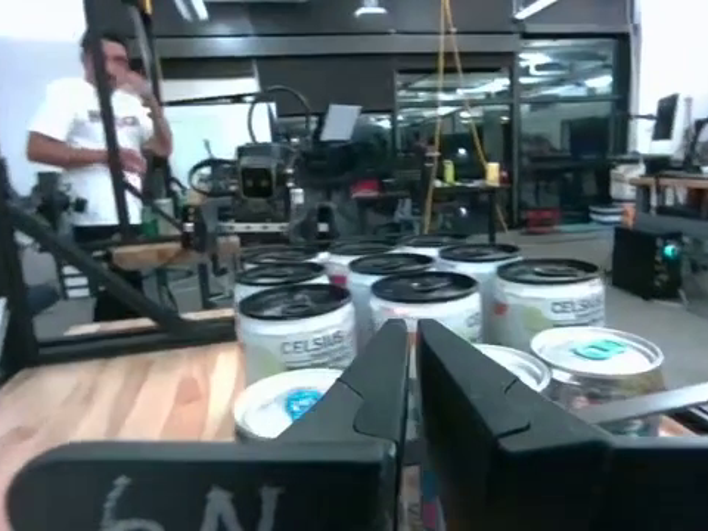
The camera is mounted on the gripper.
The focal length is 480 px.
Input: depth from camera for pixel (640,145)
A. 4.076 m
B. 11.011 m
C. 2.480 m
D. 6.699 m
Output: A
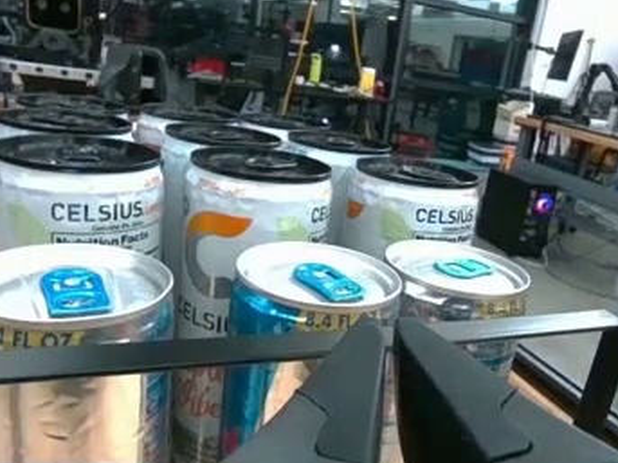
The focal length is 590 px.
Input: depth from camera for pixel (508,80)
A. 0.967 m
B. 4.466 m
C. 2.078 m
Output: B
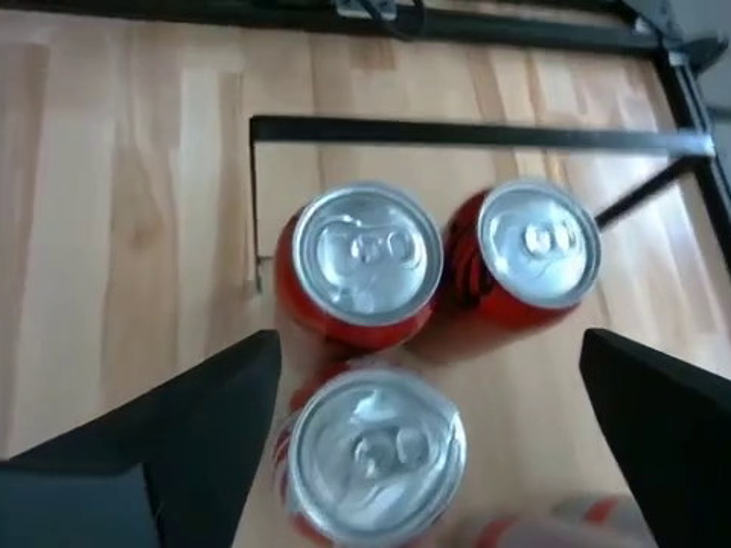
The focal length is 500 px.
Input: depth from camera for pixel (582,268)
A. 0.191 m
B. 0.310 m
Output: A
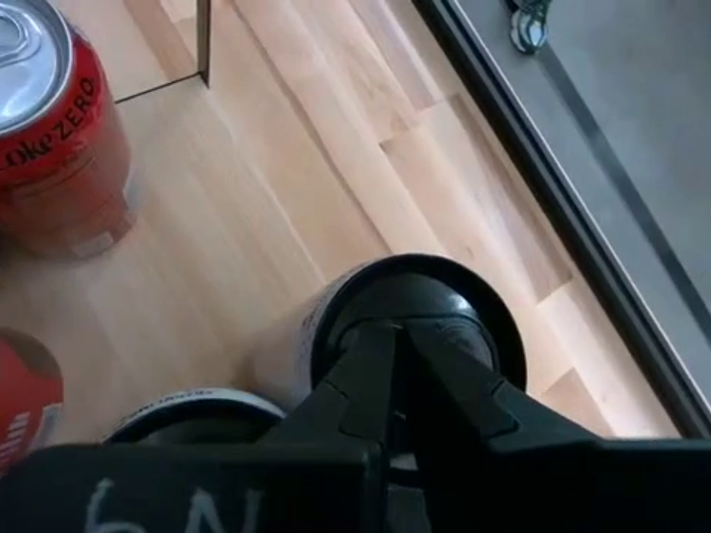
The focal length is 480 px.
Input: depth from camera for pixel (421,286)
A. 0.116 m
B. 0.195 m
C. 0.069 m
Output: A
